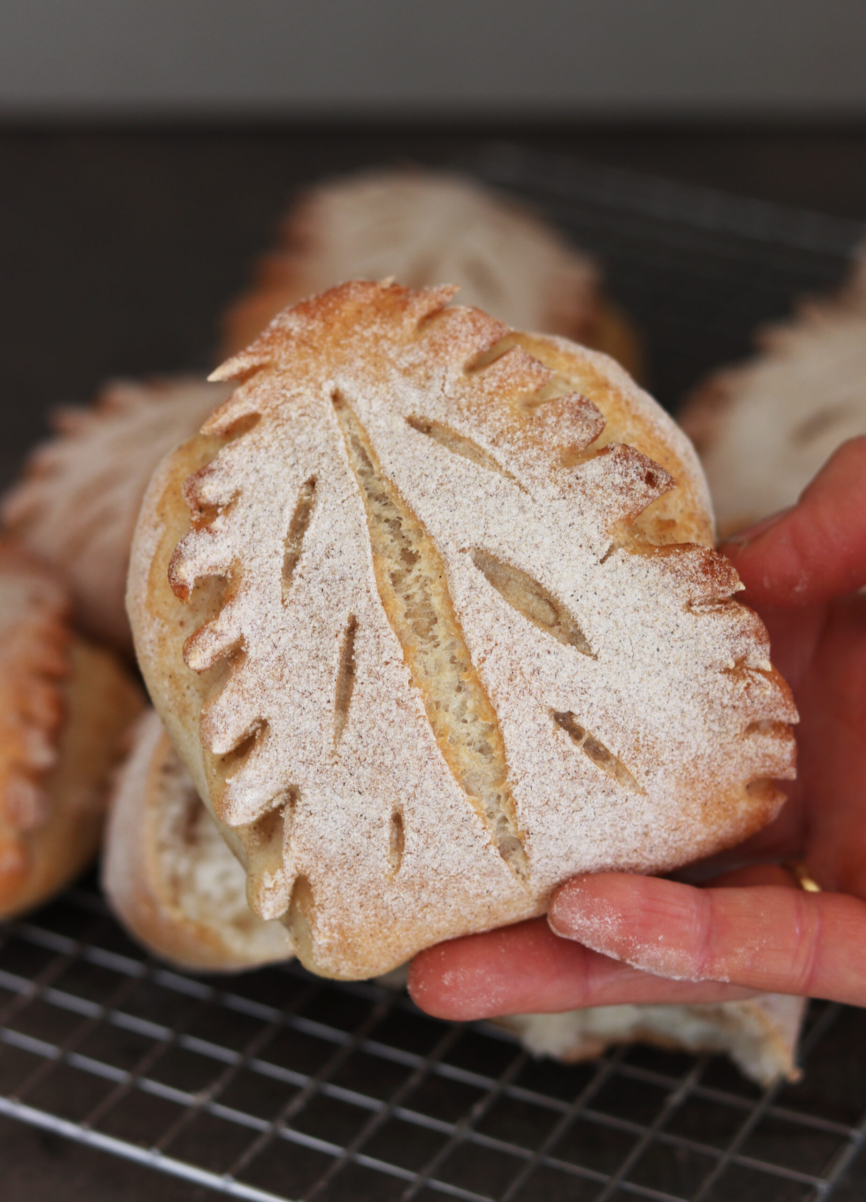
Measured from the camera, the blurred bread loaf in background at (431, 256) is twenty-one inches away.
